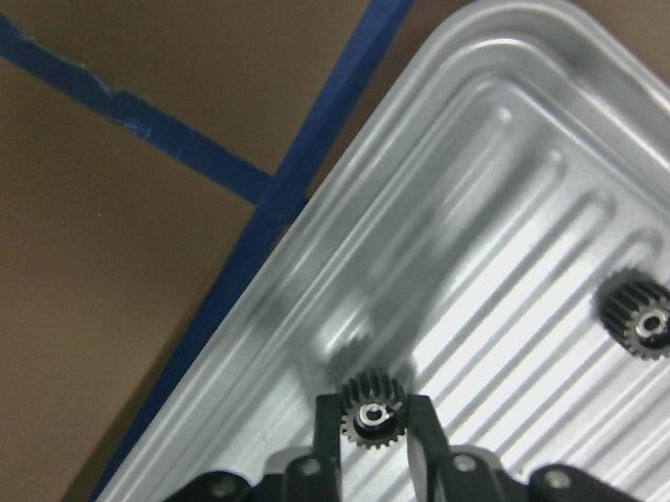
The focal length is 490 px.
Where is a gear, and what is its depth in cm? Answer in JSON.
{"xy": [373, 397], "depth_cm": 14.4}
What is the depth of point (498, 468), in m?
0.110
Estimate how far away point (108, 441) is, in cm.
16.6
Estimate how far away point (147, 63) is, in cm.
13.0
